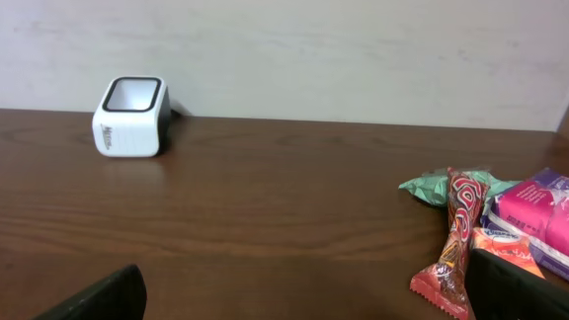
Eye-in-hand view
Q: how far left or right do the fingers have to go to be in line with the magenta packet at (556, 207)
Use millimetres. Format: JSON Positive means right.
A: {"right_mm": 264}
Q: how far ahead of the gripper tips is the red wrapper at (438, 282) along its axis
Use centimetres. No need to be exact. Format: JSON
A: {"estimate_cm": 14}
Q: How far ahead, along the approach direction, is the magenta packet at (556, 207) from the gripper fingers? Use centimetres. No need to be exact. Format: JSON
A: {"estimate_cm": 21}
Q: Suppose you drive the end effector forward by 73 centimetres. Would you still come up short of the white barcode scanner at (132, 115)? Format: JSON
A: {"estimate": false}
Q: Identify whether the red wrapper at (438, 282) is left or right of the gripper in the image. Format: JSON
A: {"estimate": "right"}
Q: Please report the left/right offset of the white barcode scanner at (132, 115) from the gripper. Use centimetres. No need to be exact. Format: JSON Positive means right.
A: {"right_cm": -22}
